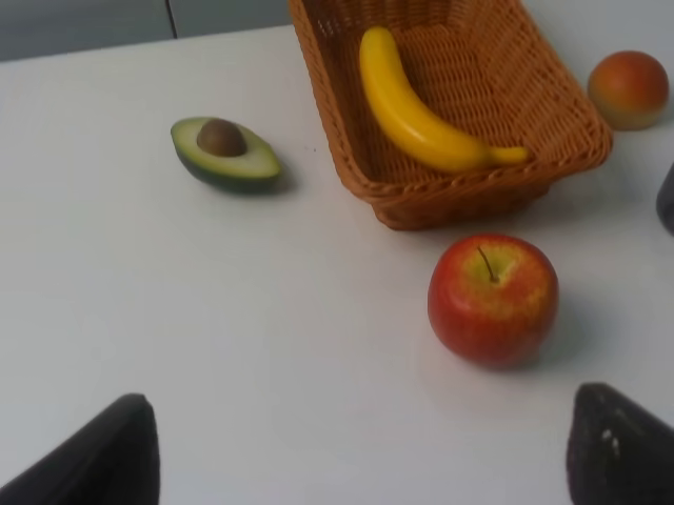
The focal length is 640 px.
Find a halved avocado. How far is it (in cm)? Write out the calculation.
Position in the image: (221, 152)
Endpoints: (173, 139), (281, 171)
Size in pixels = sqrt((281 - 173)^2 + (171 - 139)^2) = 113 px
Actual size ≈ 8.8 cm
Depth = focal length * actual size / size in pixels = 640 * 8.8 / 113 = 49.8 cm
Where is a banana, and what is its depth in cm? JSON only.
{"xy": [419, 134], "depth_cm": 48.8}
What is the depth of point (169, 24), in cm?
72.7
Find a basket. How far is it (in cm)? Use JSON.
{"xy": [480, 65], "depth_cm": 59.1}
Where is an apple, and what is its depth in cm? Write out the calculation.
Position in the image: (495, 286)
Endpoints: (470, 360), (515, 238)
Size in pixels = sqrt((515 - 470)^2 + (360 - 238)^2) = 130 px
Actual size ≈ 8.1 cm
Depth = focal length * actual size / size in pixels = 640 * 8.1 / 130 = 39.9 cm
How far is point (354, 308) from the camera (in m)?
0.45
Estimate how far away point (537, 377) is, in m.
0.42
